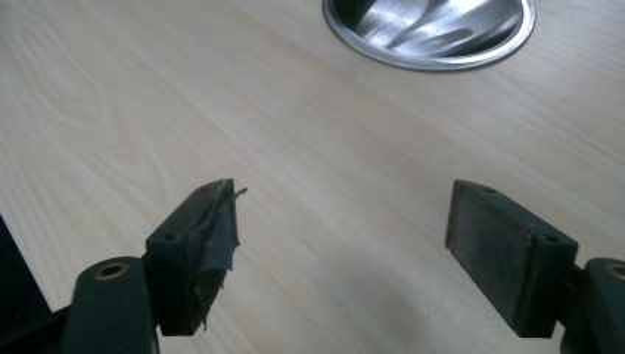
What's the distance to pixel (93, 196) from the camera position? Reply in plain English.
Maybe 16.3 centimetres.
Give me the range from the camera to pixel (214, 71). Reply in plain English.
The camera is 20.4 centimetres from pixel (214, 71).
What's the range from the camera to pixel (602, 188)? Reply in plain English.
Its depth is about 15.0 centimetres.
